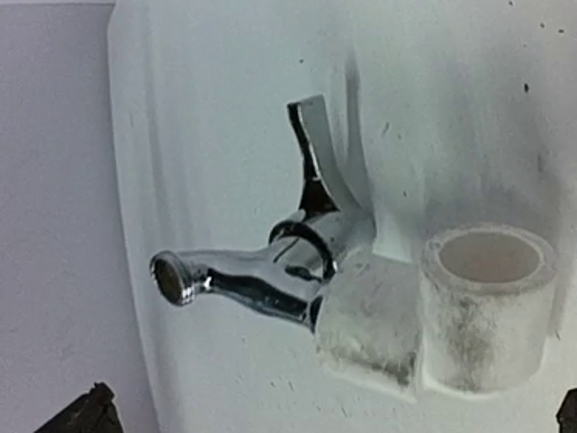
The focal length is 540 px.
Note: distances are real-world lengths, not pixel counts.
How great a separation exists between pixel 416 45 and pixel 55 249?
677 millimetres

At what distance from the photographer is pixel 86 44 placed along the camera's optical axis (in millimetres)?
764

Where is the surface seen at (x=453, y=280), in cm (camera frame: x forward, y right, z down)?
(11.6, 3.7, 1.5)

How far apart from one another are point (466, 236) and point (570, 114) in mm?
40

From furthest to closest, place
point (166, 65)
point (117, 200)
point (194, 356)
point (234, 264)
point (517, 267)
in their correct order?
point (117, 200)
point (194, 356)
point (166, 65)
point (234, 264)
point (517, 267)

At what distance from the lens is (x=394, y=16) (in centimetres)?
16.9

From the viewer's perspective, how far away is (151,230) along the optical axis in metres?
0.57

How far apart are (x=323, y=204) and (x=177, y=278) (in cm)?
5.9

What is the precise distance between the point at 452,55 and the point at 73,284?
692 millimetres

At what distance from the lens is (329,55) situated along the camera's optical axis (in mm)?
208

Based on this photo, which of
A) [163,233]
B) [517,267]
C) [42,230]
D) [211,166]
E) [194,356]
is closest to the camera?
[517,267]

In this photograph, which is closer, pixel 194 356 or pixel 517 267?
pixel 517 267

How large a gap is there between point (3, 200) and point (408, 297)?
0.71m

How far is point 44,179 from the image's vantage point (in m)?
0.72

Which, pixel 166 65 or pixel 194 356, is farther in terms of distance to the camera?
pixel 194 356

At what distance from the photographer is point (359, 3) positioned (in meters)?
0.19

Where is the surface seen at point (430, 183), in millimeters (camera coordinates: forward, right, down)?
(167, 45, -10)

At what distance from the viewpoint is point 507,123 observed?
0.13 meters

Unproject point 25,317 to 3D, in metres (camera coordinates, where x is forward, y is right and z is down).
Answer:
(0.688, -0.370, 0.147)

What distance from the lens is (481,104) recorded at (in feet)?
0.47

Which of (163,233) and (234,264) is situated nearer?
(234,264)

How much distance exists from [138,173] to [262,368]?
33.9cm

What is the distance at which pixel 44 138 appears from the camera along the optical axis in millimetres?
725
